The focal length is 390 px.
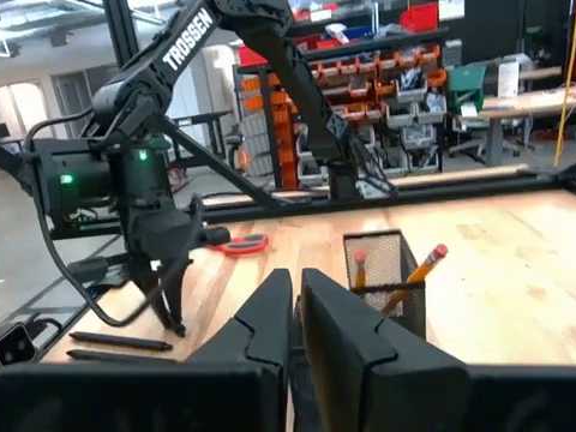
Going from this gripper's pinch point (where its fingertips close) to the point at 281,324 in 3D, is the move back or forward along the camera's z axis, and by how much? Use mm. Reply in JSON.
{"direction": "back", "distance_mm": 38}

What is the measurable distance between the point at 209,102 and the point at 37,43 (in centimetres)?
210.3

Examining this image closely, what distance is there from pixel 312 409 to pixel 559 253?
373 millimetres

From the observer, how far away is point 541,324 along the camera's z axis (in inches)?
14.70

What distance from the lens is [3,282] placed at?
8.377 feet

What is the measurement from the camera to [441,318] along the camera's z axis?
0.40 m

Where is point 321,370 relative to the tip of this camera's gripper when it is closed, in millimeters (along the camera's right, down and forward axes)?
(6, 14, -26)

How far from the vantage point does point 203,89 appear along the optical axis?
414.5 centimetres

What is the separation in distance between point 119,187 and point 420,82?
2041 mm

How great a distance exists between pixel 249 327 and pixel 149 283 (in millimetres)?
369

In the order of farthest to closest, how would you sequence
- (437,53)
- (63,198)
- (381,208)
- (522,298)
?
1. (437,53)
2. (381,208)
3. (522,298)
4. (63,198)

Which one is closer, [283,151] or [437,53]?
[437,53]

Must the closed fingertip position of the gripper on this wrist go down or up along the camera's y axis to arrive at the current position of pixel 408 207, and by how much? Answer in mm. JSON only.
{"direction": "up", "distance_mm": 35}

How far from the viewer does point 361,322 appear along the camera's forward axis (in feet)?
0.24

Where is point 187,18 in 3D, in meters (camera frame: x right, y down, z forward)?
(-0.118, -0.231, 0.446)

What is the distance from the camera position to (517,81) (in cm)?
244.4

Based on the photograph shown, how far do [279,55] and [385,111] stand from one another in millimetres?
1701

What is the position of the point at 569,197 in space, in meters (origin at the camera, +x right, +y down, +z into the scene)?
(0.446, -0.030, 0.654)

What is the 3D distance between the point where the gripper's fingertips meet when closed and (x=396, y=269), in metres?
0.27

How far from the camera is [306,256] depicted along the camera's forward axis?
571 mm

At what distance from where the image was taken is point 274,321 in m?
0.07

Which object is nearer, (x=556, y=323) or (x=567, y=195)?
(x=556, y=323)

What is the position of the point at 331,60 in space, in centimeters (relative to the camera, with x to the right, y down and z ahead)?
(24.0, -87.3, 220.9)

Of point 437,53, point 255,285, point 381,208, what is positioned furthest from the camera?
point 437,53

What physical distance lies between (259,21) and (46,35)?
487.3 cm

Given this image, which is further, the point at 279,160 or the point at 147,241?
the point at 279,160

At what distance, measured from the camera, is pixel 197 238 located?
40.9 cm
